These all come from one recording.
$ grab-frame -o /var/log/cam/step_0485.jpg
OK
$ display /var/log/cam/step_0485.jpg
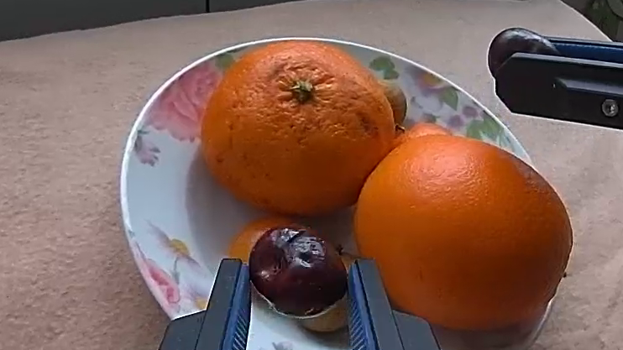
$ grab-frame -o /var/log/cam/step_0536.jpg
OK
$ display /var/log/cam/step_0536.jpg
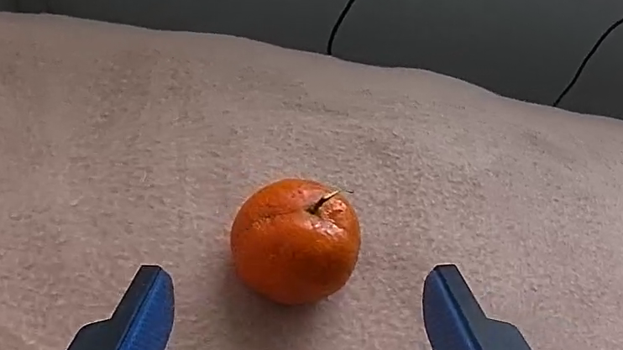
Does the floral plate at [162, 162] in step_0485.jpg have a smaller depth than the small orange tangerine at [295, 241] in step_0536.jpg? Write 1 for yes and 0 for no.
0
